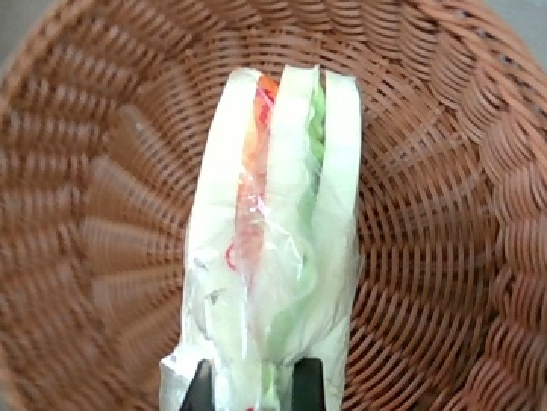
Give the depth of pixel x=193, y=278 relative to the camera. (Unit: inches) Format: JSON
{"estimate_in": 6.5}
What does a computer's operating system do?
It manages the computer's hardware and lets other programs run.
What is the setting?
The view is down into a round, brown woven basket on a grayish surface.
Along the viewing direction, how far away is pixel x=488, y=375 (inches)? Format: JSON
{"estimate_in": 9.8}
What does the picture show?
A plastic-wrapped sandwich with white bread and red and green fillings is in a brown woven basket, with dark gripper tips at the bottom edge.
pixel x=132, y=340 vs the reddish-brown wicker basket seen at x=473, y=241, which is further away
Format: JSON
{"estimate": "pixel x=132, y=340"}
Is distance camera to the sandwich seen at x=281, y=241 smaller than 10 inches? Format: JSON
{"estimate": true}
